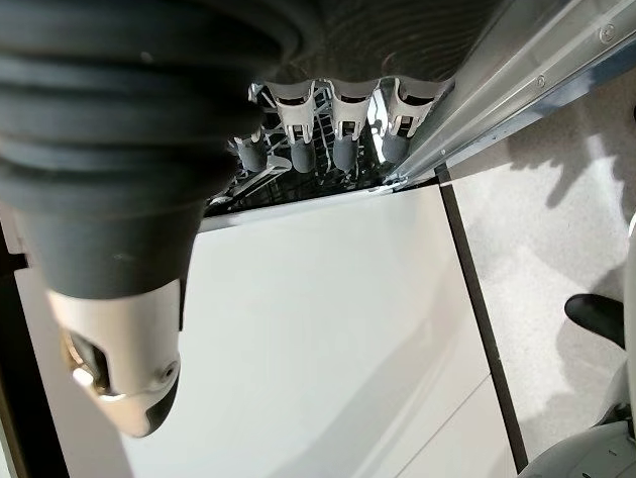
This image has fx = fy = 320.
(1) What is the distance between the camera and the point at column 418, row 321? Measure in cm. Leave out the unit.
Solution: 60.7
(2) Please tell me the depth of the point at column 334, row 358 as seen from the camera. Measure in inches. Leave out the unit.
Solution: 18.1
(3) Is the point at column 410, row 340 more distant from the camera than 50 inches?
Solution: no
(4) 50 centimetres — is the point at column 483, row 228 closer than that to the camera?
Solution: no
